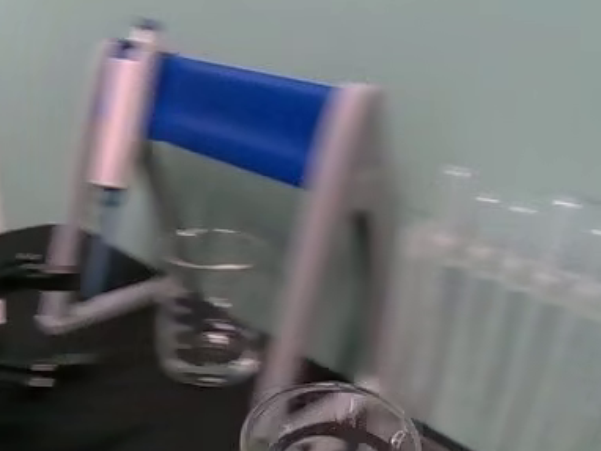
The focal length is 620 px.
Find the distance between the spot at pixel (537, 128) and the camera. Measure in cm. Roughly is fine. Format: JSON Answer: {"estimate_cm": 40}
How far into the scene is the spot at pixel (244, 285), counting from the camera? Measure in cm. Roughly is fine. Format: JSON Answer: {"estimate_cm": 51}
For this photo, is the spot at pixel (250, 151) or the spot at pixel (306, 368) closer to the camera? Format: JSON Answer: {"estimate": "spot at pixel (250, 151)"}
please estimate depth for the spot at pixel (501, 93)
Measure in cm. Roughly is fine. Format: JSON Answer: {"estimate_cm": 42}
Between the spot at pixel (554, 395) and the spot at pixel (84, 151), which is at greater depth? Format: JSON Answer: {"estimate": "spot at pixel (84, 151)"}
